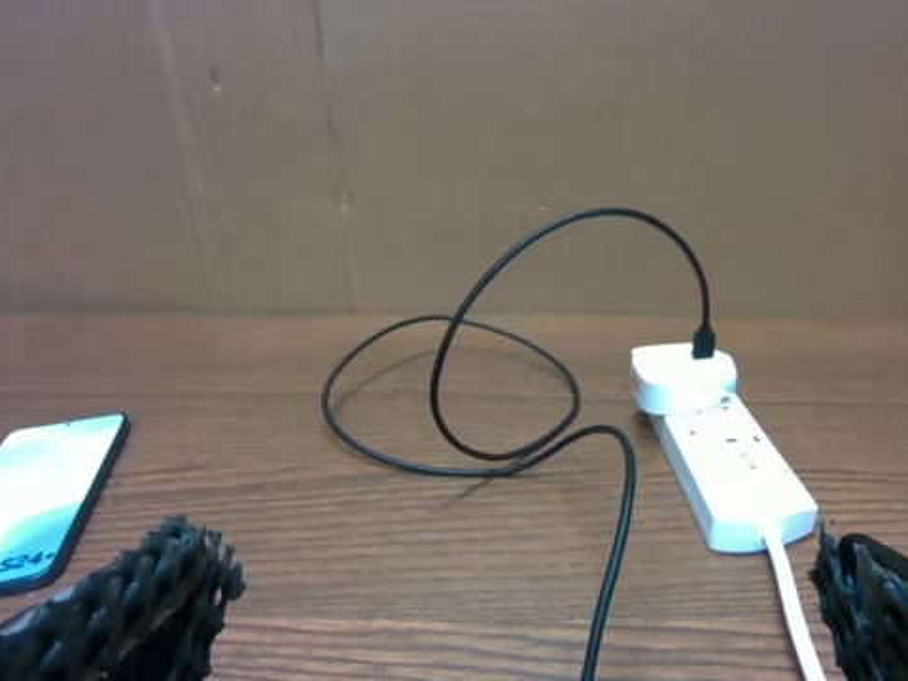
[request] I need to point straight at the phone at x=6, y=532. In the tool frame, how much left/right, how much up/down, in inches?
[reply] Shift 11.5 in left and 6.6 in down.
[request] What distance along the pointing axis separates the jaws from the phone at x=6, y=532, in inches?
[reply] Around 7.4 in to go.
